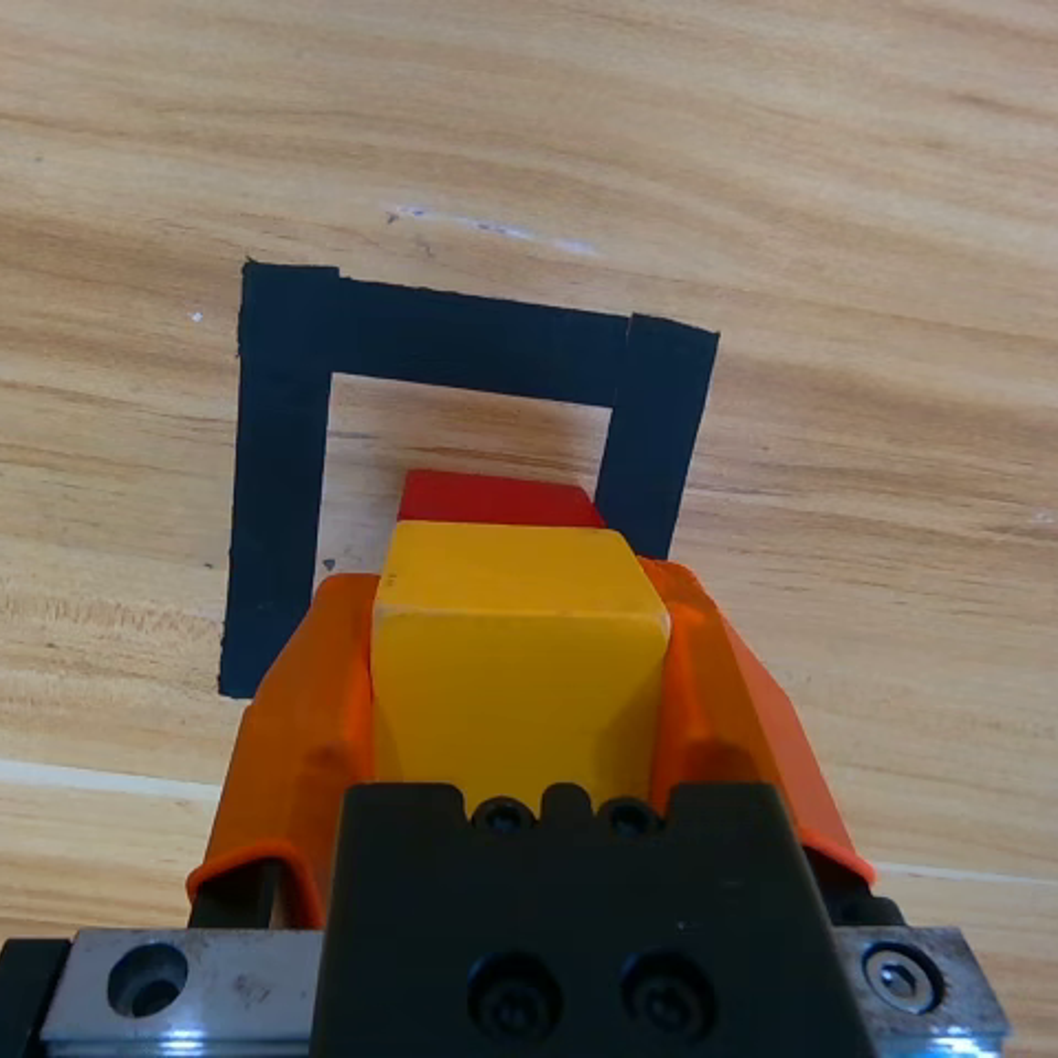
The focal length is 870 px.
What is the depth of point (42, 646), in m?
0.209
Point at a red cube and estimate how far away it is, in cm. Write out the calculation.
Location: (499, 499)
Edge pixels: (405, 495), (590, 502)
Apparent size = sqrt((590 - 405)**2 + (502 - 495)**2) = 185 px
True size ~ 3.9 cm
Depth = focal length * true size / apparent size = 870 * 3.9 / 185 = 18.3 cm
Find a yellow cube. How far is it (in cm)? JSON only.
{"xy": [516, 649], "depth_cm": 11.2}
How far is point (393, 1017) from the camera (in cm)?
6.3
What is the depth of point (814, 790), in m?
0.096
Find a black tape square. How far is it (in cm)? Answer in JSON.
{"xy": [276, 486], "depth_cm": 19.7}
